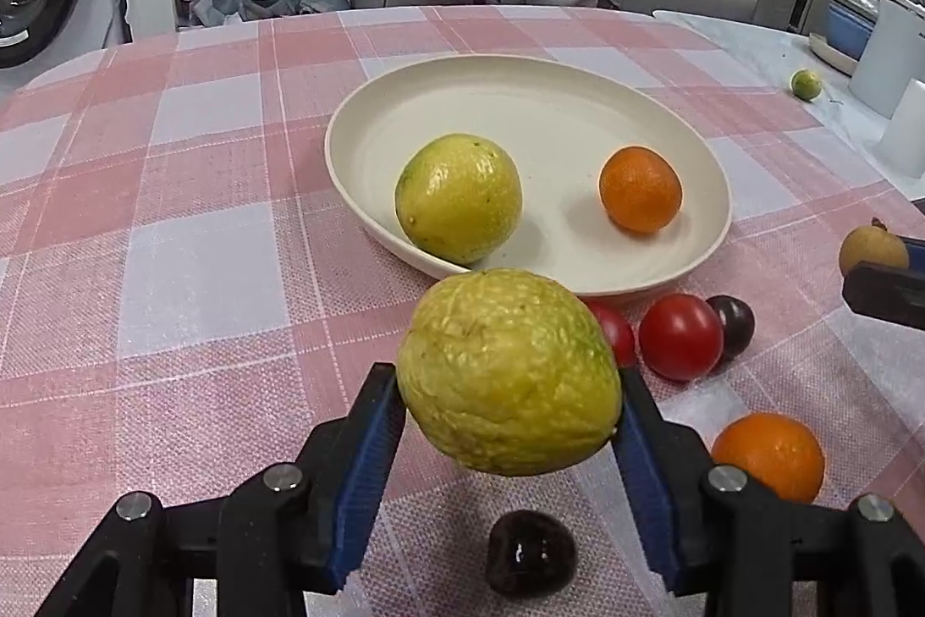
Accounting for perspective, the smaller of the red round fruit at (680,327) and the large bumpy yellow-green citrus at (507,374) is the red round fruit.
To be in the horizontal centre of the wrist-camera image, the red round fruit at (680,327) would need to be nudged to the left.
The photo shows the red round fruit at (680,327), relative to the dark purple small fruit at (530,549), on the right.
The answer for where the large bumpy yellow-green citrus is vertically in the image relative to the dark purple small fruit at (530,549) is up.
Compared with the smoother yellow round fruit at (459,195), the red round fruit at (680,327) sits to the right in the photo.
With respect to the large bumpy yellow-green citrus, the red round fruit at (680,327) is positioned to the right in the frame.
